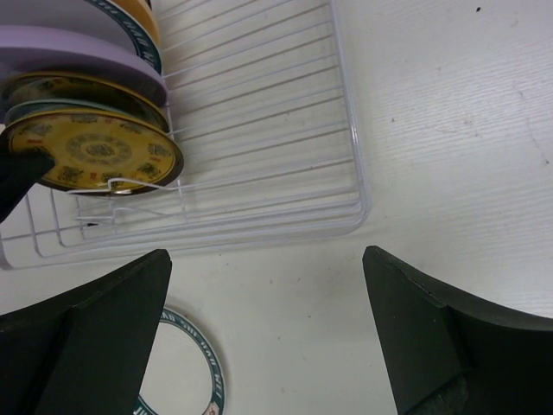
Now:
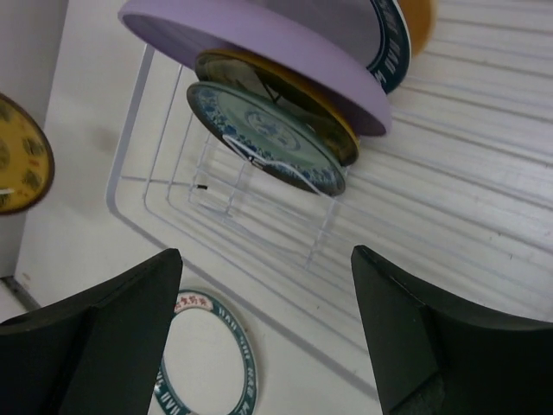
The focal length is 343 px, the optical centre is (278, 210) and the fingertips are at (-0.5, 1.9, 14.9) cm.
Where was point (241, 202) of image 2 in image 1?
[125, 218]
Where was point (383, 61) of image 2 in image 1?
[137, 42]
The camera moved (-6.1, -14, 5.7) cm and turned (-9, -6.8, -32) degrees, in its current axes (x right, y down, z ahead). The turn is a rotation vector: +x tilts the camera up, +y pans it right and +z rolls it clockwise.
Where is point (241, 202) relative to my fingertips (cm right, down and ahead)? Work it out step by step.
Same point in image 1: (125, 218)
Lens distortion: small
Corrected for the turn = (125, 218) rotated by (9, 6.8, 32) degrees = (199, 97)
Parallax in y = 97 − 202 = -105 px
Pixels from centre = 97 − 210 = -113 px
Depth = (focal length × move down − pixels from centre × move ahead) / parallax = (343 × (-14) − (-113) × 5.7) / (-105) = (-4802 − (-644.1)) / (-105) = -4157.9 / (-105) = 39.6 cm
Right of the camera = (x − centre x) × depth / focal length = (241 − 278) × 39.6 / 343 = -4.3 cm
Down from the camera = (y − centre y) × depth / focal length = (202 − 210) × 39.6 / 343 = -0.9 cm
From the fingertips = (right, down, depth) − fingertips = (-4.3, -0.9, 39.6) − (-0.5, 1.9, 14.9) = (-3.8, -2.8, 24.7) cm
Is that point where the fingertips would close? no
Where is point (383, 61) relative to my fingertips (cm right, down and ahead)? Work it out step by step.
Same point in image 1: (137, 42)
Lens distortion: small
Corrected for the turn = (137, 42) rotated by (9, 6.8, 32) degrees = (301, -68)
Parallax in y = -68 − 61 = -129 px
Pixels from centre = -68 − 210 = -278 px
Depth = (focal length × move down − pixels from centre × move ahead) / parallax = (343 × (-14) − (-278) × 5.7) / (-129) = (-4802 − (-1584.6)) / (-129) = -3217.4 / (-129) = 24.9 cm
Right of the camera = (x − centre x) × depth / focal length = (383 − 278) × 24.9 / 343 = 7.6 cm
Down from the camera = (y − centre y) × depth / focal length = (61 − 210) × 24.9 / 343 = -10.8 cm
From the fingertips = (right, down, depth) − fingertips = (7.6, -10.8, 24.9) − (-0.5, 1.9, 14.9) = (8.1, -12.7, 10.0) cm
Is that point where the fingertips would close? no
